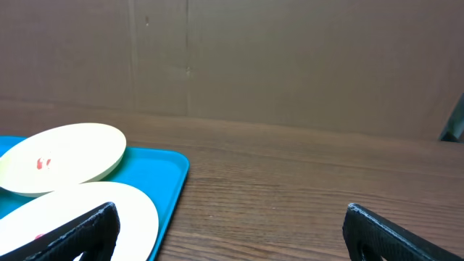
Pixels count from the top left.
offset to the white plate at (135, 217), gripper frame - left 12.1 centimetres / down 15.6 centimetres / forward 15.3 centimetres
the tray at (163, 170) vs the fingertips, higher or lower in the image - higher
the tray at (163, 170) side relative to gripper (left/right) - left
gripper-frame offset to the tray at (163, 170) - left 11.9 centimetres / down 16.6 centimetres / forward 27.3 centimetres
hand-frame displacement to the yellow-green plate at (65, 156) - left 29.5 centimetres / down 14.6 centimetres / forward 28.4 centimetres
